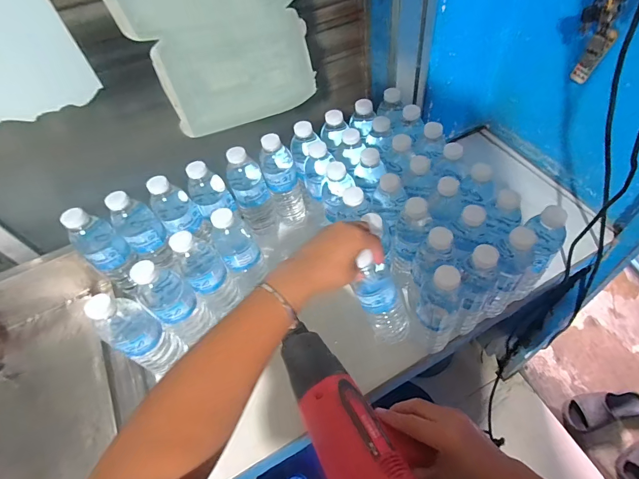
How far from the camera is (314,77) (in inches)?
24.89

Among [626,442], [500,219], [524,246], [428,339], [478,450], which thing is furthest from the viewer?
[626,442]

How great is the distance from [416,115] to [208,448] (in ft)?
1.910

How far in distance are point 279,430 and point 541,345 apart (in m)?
0.893

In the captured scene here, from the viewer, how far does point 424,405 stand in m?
0.390

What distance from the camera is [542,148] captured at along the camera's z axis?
75.9 cm

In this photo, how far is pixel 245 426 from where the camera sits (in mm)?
550

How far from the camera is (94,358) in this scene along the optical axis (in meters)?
0.617

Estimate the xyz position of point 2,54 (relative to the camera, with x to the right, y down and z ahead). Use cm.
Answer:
(-36.0, -21.3, 46.0)

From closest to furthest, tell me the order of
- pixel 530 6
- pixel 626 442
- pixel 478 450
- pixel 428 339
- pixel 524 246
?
pixel 478 450
pixel 524 246
pixel 428 339
pixel 530 6
pixel 626 442

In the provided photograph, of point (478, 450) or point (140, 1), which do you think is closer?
point (478, 450)

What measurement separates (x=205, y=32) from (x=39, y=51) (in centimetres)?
19.2

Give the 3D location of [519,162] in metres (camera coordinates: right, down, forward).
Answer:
(0.470, -0.181, 0.804)

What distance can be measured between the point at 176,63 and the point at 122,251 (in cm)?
31.2

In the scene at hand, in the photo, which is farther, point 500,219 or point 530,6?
point 530,6

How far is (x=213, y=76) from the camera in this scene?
1.871 ft

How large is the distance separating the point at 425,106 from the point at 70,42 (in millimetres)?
610

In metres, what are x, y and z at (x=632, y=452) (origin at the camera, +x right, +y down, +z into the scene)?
(1.068, 0.727, 1.132)

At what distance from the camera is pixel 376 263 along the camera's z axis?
0.466 m

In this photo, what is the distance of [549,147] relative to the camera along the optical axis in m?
0.744

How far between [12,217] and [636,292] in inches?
84.71

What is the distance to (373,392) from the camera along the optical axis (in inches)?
24.11
